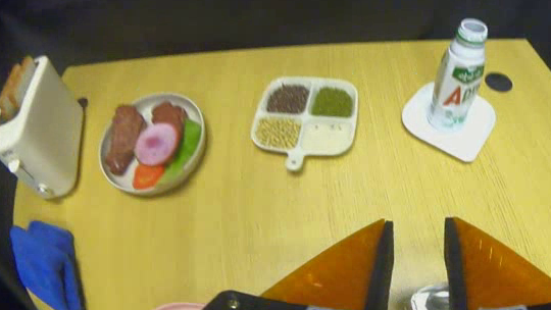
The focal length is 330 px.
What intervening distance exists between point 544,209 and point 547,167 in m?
0.089

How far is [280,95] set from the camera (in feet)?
1.837

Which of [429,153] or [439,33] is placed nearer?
[429,153]

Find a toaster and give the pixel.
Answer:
(40, 125)

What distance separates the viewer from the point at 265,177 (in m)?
0.482

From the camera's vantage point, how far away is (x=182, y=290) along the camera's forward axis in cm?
39.6

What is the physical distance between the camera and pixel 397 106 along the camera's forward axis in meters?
0.520

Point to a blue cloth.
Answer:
[48, 266]

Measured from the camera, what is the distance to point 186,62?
68.6 cm

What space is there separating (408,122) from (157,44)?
55.2 cm

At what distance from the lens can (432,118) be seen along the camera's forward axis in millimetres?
459

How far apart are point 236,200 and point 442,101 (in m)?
0.330

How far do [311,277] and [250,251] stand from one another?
0.325m

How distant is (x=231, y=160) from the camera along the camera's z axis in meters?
0.512

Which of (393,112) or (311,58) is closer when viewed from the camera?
(393,112)

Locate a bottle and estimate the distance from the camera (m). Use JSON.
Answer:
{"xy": [460, 74], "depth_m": 0.354}

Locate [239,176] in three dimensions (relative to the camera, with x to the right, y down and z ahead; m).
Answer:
(-0.055, 0.037, 0.491)

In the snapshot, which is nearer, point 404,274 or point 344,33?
point 404,274

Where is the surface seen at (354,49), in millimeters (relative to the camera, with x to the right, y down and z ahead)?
(152, -243, 631)

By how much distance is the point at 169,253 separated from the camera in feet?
1.417
